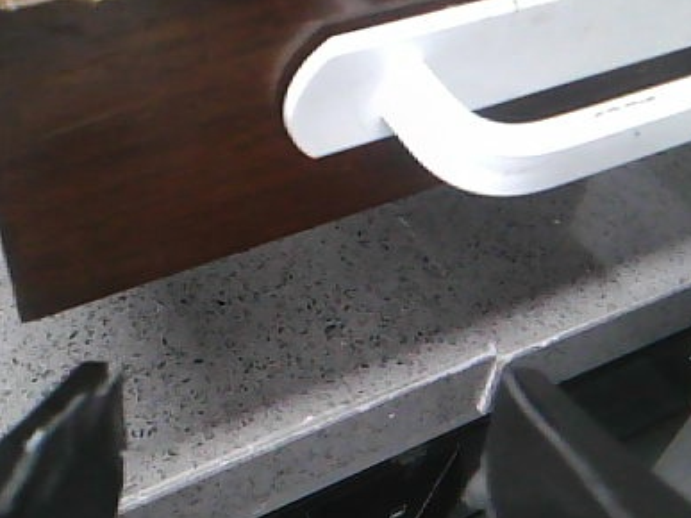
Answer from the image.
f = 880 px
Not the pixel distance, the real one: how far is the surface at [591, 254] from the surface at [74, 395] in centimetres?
Approximately 29.5 centimeters

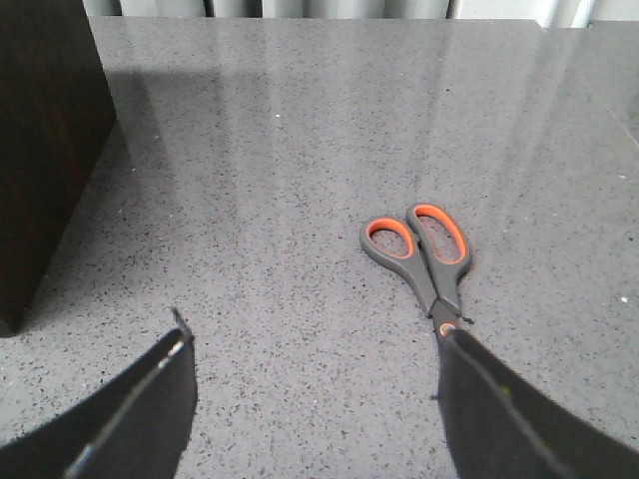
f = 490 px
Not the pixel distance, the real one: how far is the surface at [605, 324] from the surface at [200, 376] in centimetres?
Approximately 26.0 centimeters

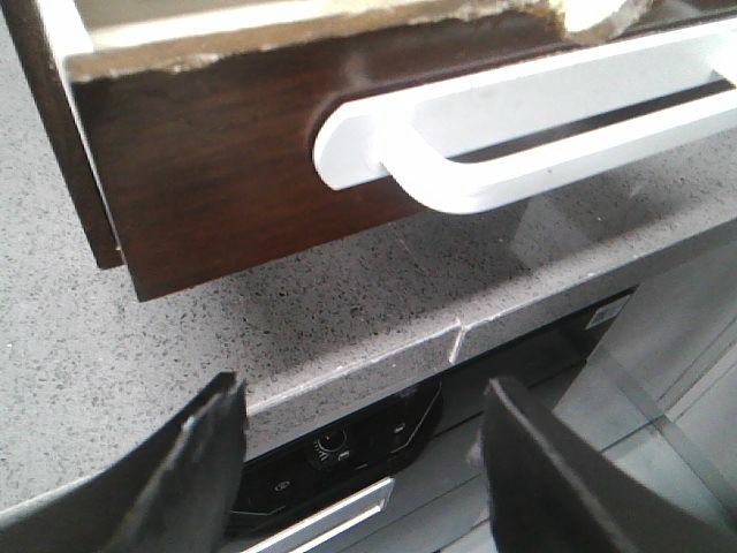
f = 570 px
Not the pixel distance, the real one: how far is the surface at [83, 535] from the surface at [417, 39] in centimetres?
Approximately 13.5 centimeters

